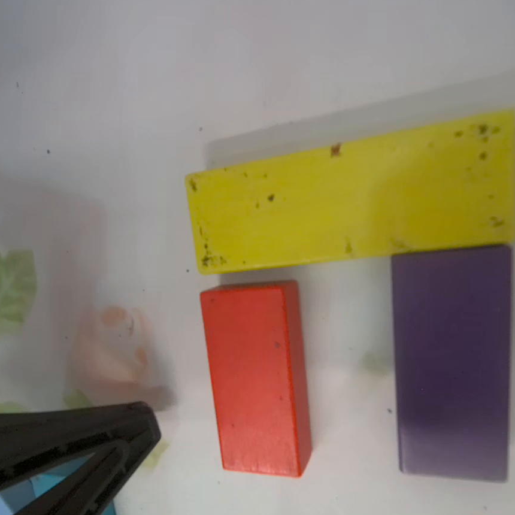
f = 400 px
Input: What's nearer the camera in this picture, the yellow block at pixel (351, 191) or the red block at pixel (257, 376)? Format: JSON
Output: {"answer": "yellow block"}
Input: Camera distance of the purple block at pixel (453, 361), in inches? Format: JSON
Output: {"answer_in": 4.3}
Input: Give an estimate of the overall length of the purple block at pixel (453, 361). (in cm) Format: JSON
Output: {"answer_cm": 6.0}
